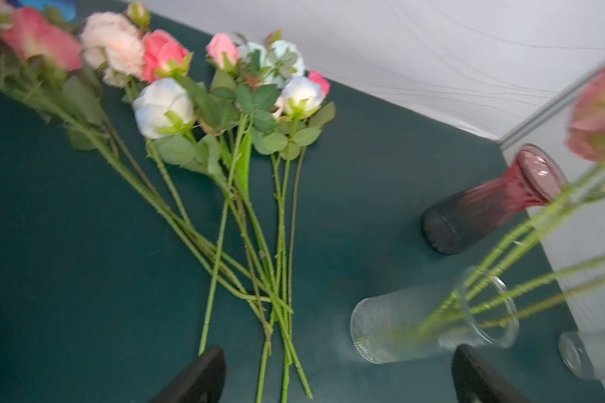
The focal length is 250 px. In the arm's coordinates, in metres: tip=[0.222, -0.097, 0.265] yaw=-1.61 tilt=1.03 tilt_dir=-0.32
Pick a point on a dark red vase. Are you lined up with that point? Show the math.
Dark red vase: pixel (466, 215)
Where the gripper would land, going straight down: (248, 367)
Offset right in the image ≈ 0.313 m
Offset up in the image ≈ 0.211 m
Image right, in the arm's axes = (cos(yaw), sin(yaw)) = (cos(-1.61), sin(-1.61)) = (-0.039, -0.999)
Image up, in the arm's axes = (-sin(yaw), cos(yaw)) = (0.999, -0.039)
Move = offset right · image right + offset up · image up = 0.313 · (-0.039, -0.999) + 0.211 · (0.999, -0.039) = (0.199, -0.321) m
New position = tip + move = (0.222, -0.097) + (0.199, -0.321) = (0.421, -0.418) m
Length of the move = √(0.199² + (-0.321)²) = 0.378 m
Lined up (within 0.02 m)? 0.378 ≥ 0.02, so no
